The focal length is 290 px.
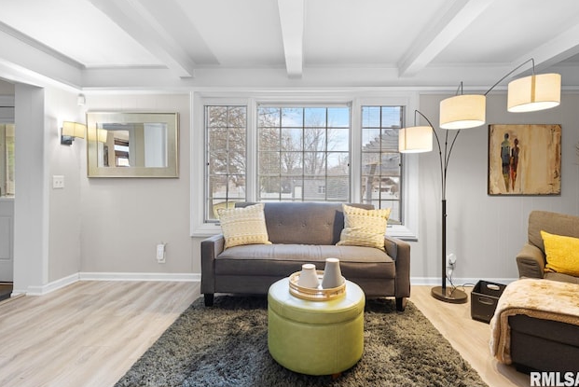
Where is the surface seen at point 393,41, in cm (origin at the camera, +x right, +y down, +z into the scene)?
(99, -144, 277)

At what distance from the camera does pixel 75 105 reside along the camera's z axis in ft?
11.1

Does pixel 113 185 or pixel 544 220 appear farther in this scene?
pixel 113 185

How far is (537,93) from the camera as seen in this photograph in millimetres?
1847

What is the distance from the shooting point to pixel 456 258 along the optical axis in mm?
3316

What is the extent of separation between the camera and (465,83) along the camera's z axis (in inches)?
128

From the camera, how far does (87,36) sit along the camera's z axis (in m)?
2.70

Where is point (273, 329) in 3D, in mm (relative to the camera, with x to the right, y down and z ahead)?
(-94, 811, 1754)

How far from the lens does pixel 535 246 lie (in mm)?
2536

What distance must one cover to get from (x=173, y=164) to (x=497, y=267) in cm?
386

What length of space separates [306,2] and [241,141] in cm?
171

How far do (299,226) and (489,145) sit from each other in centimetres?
229

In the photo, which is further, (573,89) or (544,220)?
(573,89)

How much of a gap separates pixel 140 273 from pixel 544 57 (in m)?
4.77

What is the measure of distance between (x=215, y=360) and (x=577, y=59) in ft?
14.3

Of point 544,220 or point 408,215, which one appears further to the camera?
point 408,215

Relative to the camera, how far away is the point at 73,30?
2.57 metres

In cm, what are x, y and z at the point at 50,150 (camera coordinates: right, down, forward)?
(-247, -44, 308)

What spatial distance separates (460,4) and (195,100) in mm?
2672

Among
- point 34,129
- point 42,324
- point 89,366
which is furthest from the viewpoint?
point 34,129

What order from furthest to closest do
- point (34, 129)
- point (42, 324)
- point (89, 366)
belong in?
point (34, 129) > point (42, 324) > point (89, 366)

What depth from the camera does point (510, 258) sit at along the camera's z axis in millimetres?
3274

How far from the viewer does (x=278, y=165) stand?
354 centimetres
